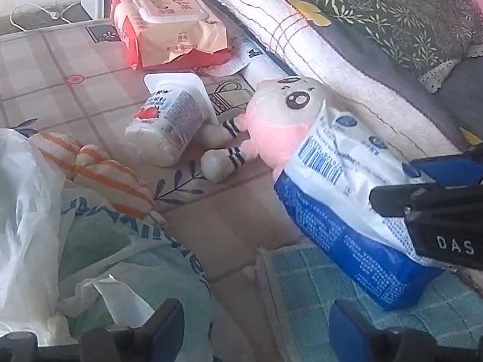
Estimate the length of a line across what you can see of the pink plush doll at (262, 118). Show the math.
Actual span ≈ 11.2 cm
Edge pixels: (219, 182), (292, 76)
Span in the image = √((292 - 219)² + (182 - 76)²) = 129 px
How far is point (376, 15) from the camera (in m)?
0.510
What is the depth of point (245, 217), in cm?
35.7
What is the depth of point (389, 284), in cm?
25.5
